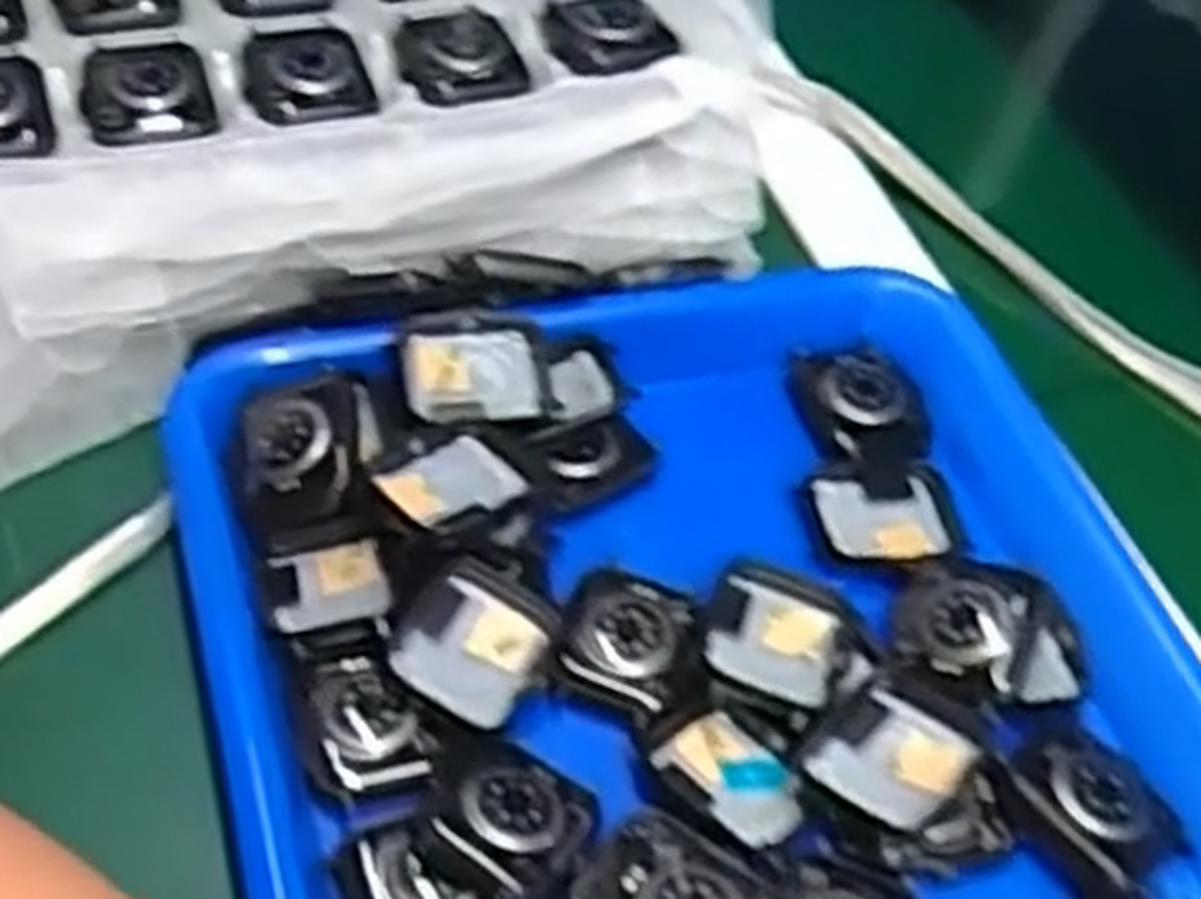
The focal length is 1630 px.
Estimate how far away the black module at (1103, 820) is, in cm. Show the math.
Edges: (1023, 741), (1147, 880)
Real size ~ 4.8 cm
Size in pixels = sqrt((1147 - 1023)**2 + (880 - 741)**2) = 186 px
Depth = focal length * real size / size in pixels = 1630 * 4.8 / 186 = 42.1 cm
